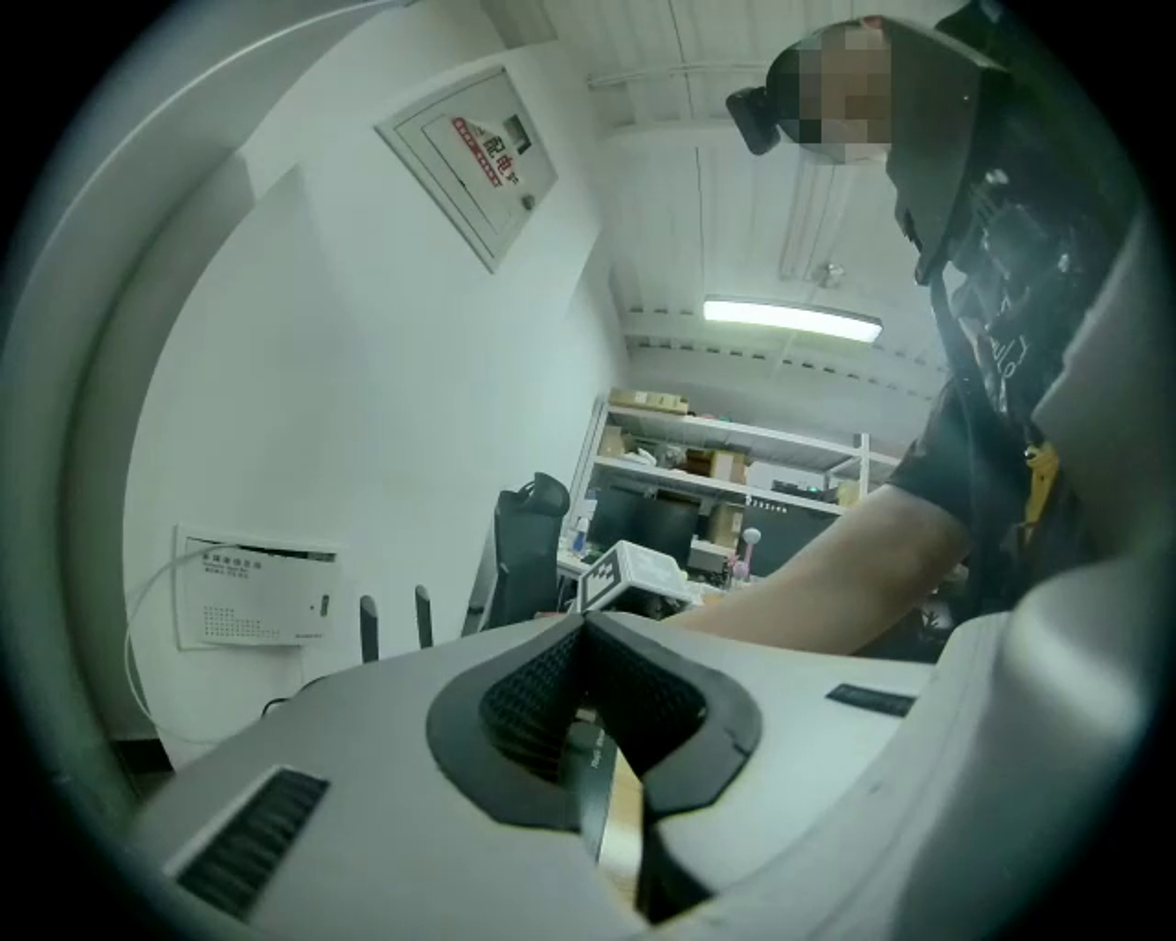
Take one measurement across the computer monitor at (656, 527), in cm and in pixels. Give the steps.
Real size ~ 59.3 cm
Edges: (594, 514), (691, 535)
Size in the image = sqrt((691 - 594)**2 + (535 - 514)**2) = 99 px
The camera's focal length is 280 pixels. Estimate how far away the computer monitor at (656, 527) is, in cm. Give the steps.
Depth = focal length * real size / size in the image = 280 * 59.3 / 99 = 167.7 cm
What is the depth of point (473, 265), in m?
0.599
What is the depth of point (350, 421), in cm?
43.7
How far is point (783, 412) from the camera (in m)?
2.350
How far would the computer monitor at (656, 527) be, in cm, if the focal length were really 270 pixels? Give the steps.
Depth = focal length * real size / size in the image = 270 * 59.3 / 99 = 161.7 cm
